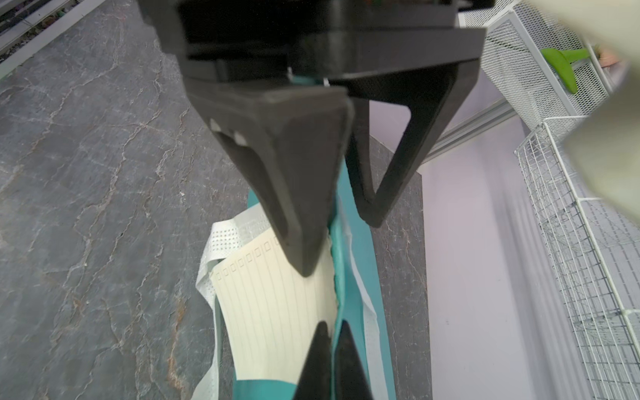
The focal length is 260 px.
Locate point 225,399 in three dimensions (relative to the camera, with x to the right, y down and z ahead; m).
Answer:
(-0.103, 0.203, 0.290)

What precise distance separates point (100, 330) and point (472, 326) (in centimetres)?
52.9

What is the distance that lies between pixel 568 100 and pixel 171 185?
1.891ft

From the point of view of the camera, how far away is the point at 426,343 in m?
0.505

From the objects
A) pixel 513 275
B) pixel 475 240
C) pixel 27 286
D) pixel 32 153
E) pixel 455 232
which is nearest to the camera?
pixel 27 286

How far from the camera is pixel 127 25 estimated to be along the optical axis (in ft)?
1.207

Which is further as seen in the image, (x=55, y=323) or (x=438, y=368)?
(x=438, y=368)

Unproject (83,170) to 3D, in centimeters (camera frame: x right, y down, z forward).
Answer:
(-25.7, -3.0, 28.7)

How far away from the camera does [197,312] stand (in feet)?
1.005

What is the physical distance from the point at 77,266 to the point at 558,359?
596 millimetres

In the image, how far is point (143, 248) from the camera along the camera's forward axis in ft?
0.971

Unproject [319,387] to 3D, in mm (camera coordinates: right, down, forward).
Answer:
(0, 43, 65)

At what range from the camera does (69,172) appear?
0.917ft

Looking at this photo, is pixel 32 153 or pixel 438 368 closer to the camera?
pixel 32 153

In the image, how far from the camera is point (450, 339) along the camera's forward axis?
0.475 m

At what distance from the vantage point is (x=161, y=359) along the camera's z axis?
275 millimetres

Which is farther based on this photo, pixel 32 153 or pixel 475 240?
pixel 475 240

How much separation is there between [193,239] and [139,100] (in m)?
0.189

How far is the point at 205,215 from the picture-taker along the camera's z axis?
1.135ft

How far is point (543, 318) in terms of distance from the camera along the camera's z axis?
1.254ft

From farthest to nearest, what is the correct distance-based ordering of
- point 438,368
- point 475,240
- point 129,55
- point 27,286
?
point 475,240, point 438,368, point 129,55, point 27,286

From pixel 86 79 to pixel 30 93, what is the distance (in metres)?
0.052

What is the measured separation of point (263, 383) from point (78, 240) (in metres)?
0.261
